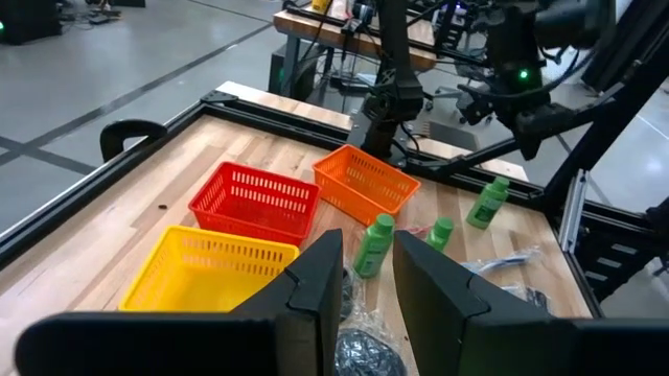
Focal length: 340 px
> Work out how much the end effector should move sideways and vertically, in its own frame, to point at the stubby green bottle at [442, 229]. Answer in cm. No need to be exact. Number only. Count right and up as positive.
[12, -13]
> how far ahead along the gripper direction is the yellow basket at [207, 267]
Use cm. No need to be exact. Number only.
25
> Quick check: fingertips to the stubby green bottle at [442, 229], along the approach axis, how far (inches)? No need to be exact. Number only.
11
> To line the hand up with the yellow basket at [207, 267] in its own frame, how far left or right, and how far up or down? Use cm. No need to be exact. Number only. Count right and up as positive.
[-17, -17]
